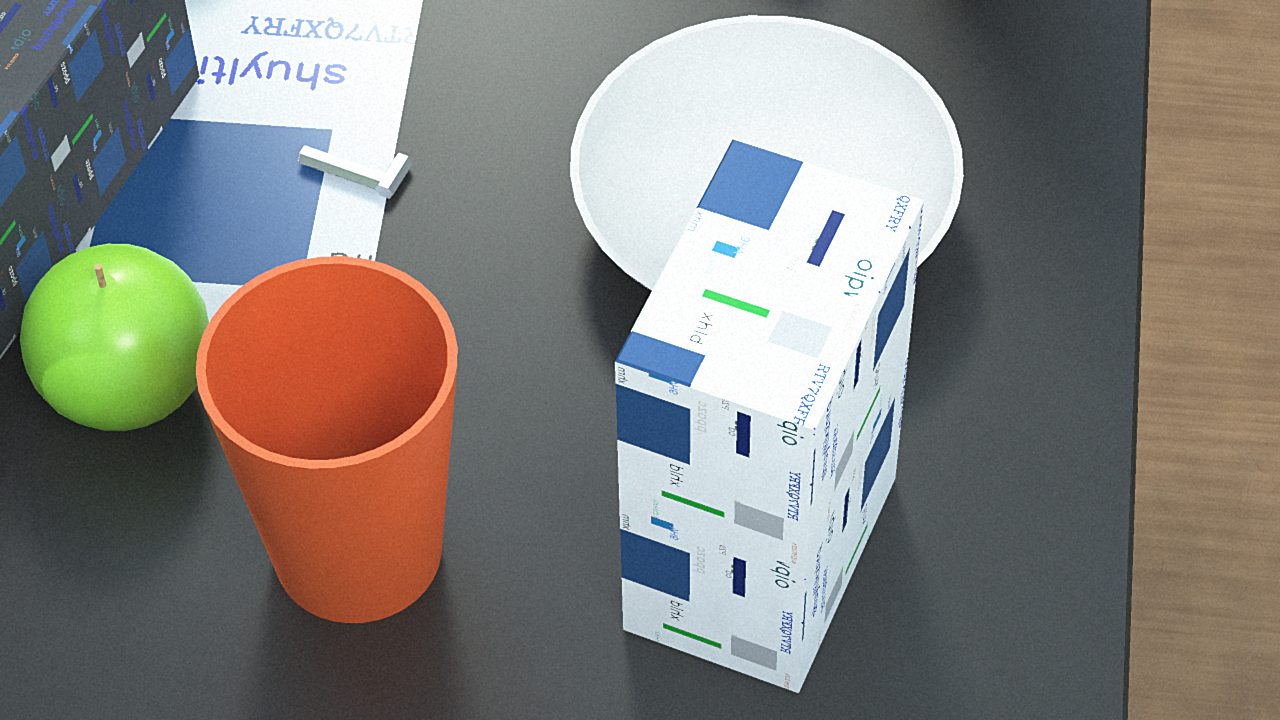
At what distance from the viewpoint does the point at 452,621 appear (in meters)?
1.015

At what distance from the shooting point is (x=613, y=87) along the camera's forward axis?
1113 millimetres

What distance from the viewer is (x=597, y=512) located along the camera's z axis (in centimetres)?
103.9

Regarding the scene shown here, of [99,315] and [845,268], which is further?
[99,315]

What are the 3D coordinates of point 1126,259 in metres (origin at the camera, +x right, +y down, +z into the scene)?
(0.176, -0.036, 1.100)

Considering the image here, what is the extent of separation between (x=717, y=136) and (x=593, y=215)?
0.244 feet

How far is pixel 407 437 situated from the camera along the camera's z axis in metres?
0.923

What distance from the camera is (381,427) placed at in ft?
3.342

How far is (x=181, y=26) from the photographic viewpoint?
1.124m

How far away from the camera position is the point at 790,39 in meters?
1.131

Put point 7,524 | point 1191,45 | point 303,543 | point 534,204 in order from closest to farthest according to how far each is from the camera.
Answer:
point 303,543
point 7,524
point 534,204
point 1191,45

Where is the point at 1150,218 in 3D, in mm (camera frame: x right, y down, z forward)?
(346, -96, 2063)

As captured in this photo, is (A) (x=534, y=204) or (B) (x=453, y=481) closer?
(B) (x=453, y=481)

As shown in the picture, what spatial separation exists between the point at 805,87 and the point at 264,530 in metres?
0.286

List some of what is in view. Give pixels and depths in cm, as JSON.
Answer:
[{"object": "cup", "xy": [331, 398], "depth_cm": 100.9}]

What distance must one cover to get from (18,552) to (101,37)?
0.600 feet

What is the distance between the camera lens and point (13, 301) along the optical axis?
1.072m

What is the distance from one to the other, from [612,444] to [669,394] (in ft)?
0.554
